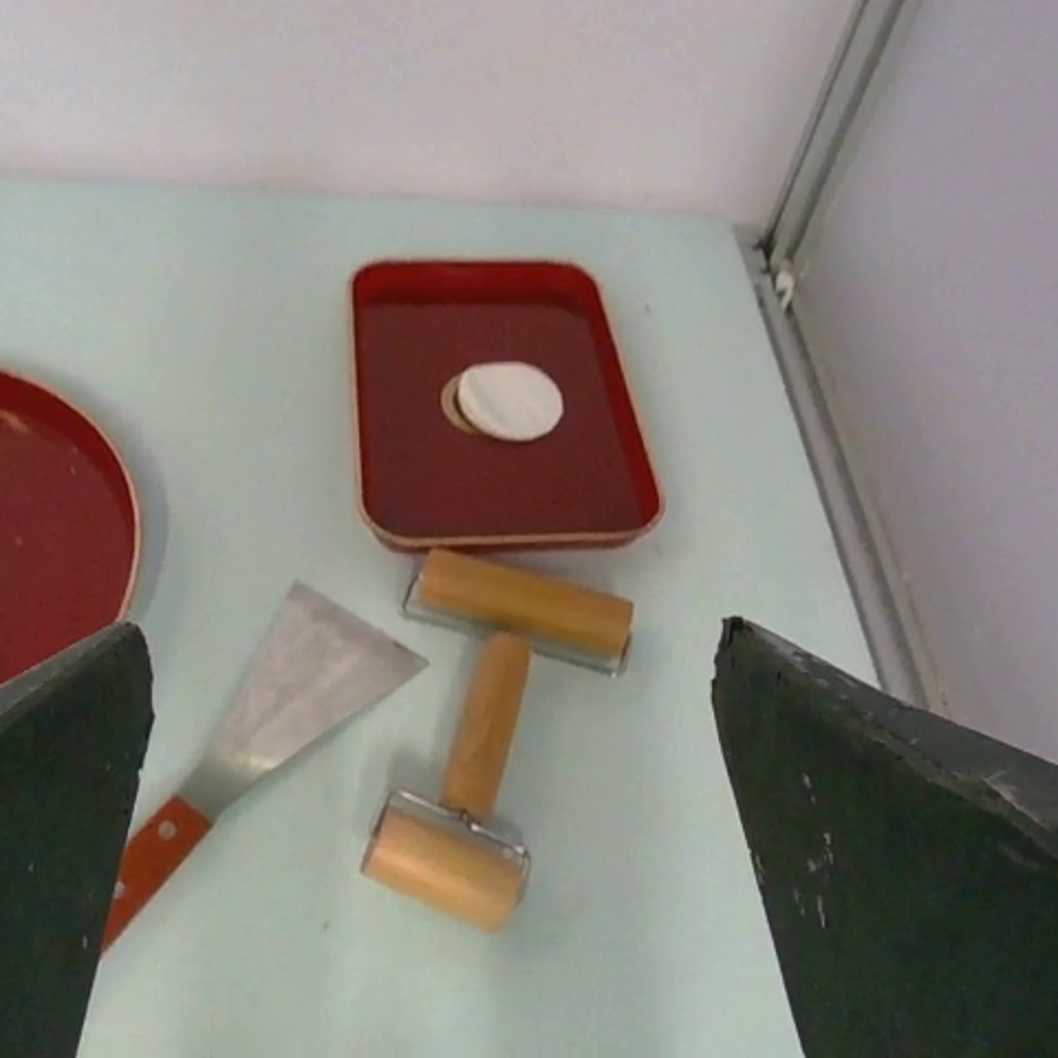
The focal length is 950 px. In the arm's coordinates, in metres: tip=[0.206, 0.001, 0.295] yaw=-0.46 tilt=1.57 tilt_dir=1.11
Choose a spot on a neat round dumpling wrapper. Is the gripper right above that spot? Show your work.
Neat round dumpling wrapper: pixel (508, 395)
Going straight down, the gripper lands at: (391, 1034)
Error right in the image ≈ 0.061 m
Error up in the image ≈ 0.347 m
Image right, in the arm's axes = (cos(yaw), sin(yaw)) = (cos(-0.46), sin(-0.46)) = (0.896, -0.444)
Image up, in the arm's axes = (-sin(yaw), cos(yaw)) = (0.444, 0.896)
Move = error right · image right + error up · image up = 0.061 · (0.896, -0.444) + 0.347 · (0.444, 0.896) = (0.209, 0.284) m
New position = tip + move = (0.206, 0.001) + (0.209, 0.284) = (0.415, 0.285) m
Distance to move = √(0.209² + 0.284²) = 0.353 m
Lined up (within 0.02 m)? 0.353 ≥ 0.02, so no
